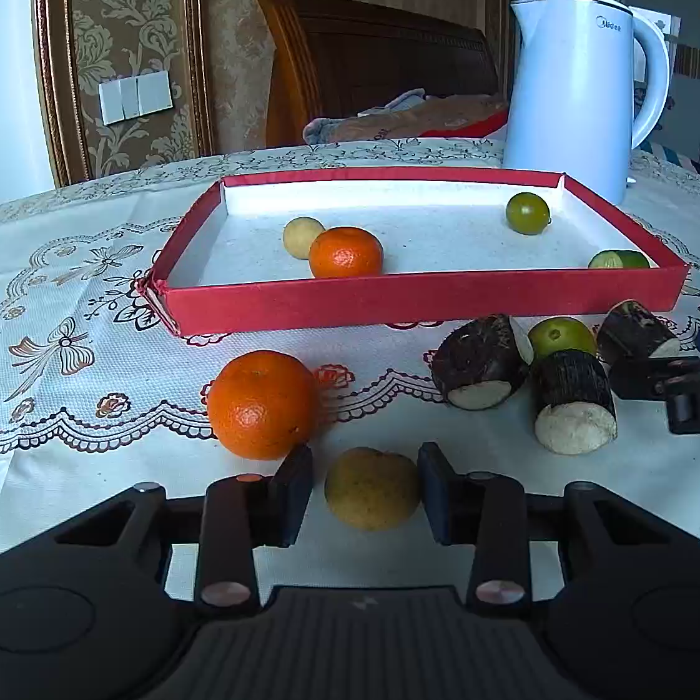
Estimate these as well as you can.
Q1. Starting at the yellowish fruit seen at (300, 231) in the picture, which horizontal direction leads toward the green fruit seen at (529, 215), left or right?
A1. right

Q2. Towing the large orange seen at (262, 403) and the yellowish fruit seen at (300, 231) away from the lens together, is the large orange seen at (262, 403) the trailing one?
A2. yes

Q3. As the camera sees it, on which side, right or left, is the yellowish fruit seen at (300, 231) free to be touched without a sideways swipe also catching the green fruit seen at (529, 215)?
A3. left

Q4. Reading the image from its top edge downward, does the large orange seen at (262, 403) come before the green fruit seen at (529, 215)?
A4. no

